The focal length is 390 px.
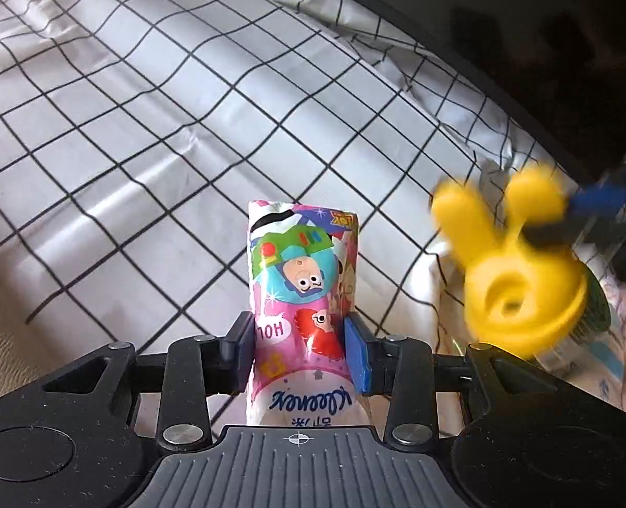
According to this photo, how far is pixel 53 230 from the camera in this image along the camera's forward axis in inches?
6.76

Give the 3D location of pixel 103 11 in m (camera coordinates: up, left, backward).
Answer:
(0.210, 0.182, -0.251)

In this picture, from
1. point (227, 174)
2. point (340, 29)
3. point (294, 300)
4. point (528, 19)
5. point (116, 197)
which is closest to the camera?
point (294, 300)

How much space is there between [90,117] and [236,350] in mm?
212

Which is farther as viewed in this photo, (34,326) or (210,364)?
(34,326)

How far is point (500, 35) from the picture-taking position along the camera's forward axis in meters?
0.310

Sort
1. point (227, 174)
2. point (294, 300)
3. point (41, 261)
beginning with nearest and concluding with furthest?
1. point (294, 300)
2. point (41, 261)
3. point (227, 174)

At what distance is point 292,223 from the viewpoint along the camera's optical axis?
0.140 m

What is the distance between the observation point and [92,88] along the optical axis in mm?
231

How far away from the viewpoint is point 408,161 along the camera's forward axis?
0.292m

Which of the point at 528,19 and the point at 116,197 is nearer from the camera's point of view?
the point at 116,197

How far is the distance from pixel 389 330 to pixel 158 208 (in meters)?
0.162

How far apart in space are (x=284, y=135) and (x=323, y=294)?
0.174m

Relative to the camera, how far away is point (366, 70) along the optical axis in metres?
0.318

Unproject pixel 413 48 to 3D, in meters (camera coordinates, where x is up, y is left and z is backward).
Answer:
(0.233, -0.118, -0.386)

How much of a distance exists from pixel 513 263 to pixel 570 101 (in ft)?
0.842

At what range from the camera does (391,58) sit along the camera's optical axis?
1.379 feet

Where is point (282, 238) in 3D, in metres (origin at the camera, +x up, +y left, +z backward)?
(0.006, 0.011, -0.138)

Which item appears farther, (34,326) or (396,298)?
(396,298)

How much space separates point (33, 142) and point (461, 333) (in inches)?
12.85

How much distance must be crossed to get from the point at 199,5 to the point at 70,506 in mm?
366

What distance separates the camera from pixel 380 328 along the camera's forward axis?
24.2cm

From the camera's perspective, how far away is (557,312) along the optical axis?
18.3cm
